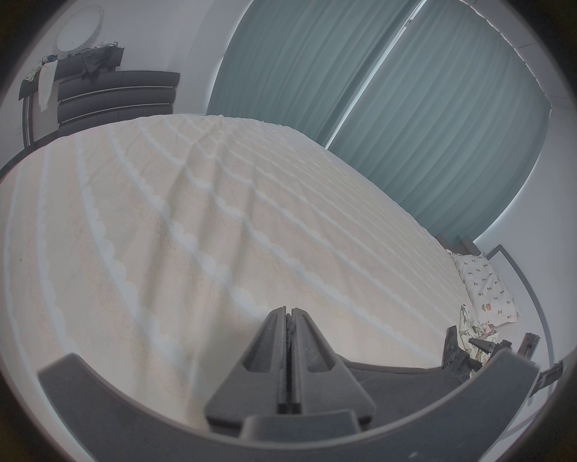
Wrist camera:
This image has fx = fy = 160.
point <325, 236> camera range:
0.265 meters
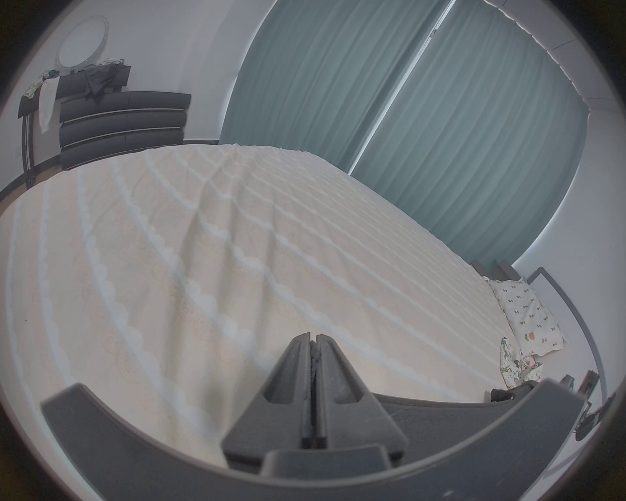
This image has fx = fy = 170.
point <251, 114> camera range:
1.386 meters
